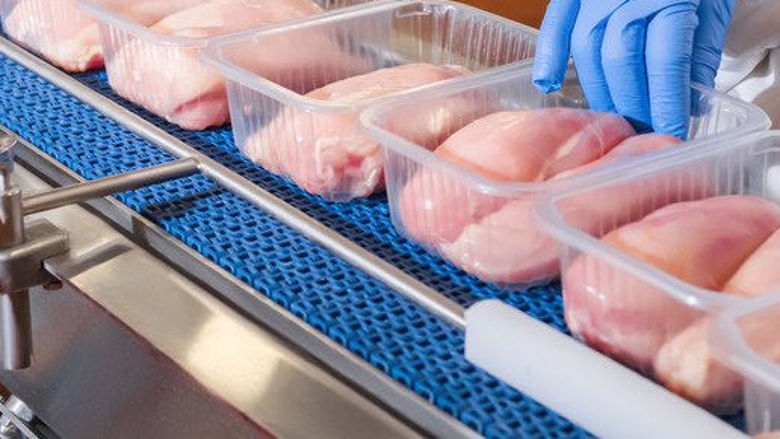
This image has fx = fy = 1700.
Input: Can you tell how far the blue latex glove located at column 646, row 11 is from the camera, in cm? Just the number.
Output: 105.3
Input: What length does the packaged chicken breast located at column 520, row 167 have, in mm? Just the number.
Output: 216
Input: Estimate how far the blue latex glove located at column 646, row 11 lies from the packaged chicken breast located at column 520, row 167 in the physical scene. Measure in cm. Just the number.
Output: 15.5
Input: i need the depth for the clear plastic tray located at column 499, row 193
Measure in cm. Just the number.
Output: 91.1
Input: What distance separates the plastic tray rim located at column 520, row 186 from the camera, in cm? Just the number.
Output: 91.2
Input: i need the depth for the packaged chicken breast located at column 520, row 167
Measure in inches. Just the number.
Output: 37.7
